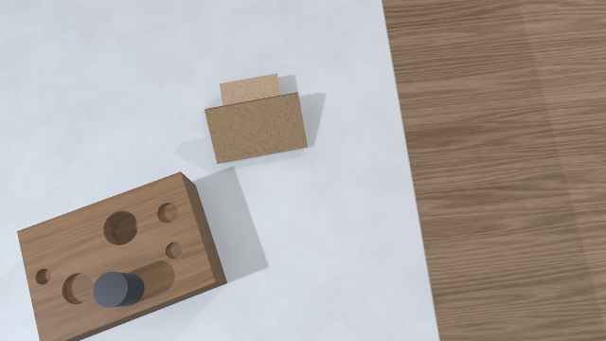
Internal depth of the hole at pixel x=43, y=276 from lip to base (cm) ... 1.0
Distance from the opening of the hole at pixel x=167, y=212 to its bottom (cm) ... 0.9
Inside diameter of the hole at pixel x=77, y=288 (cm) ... 3.5
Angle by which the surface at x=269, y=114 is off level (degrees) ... 31
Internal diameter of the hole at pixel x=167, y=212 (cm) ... 2.5
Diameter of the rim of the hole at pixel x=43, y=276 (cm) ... 1.8
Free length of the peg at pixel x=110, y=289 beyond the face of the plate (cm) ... 4.8
